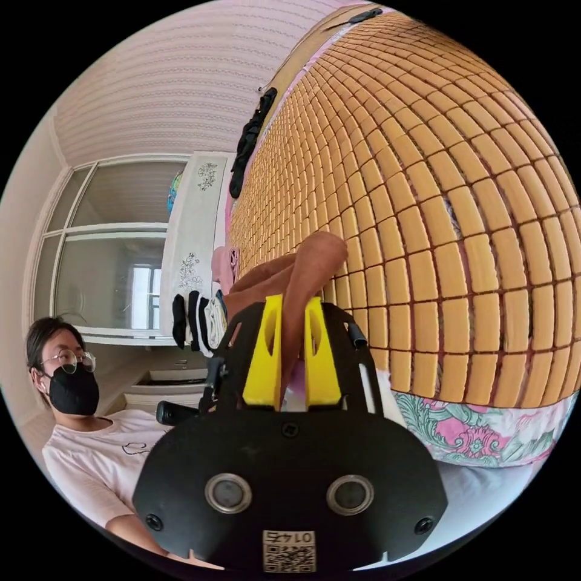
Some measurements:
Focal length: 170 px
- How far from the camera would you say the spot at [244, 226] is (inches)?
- 26.5 inches
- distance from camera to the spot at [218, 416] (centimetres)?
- 4.6 centimetres
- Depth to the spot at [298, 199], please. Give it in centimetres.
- 29.3 centimetres
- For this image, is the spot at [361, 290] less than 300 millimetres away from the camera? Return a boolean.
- true
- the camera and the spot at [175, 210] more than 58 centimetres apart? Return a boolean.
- true
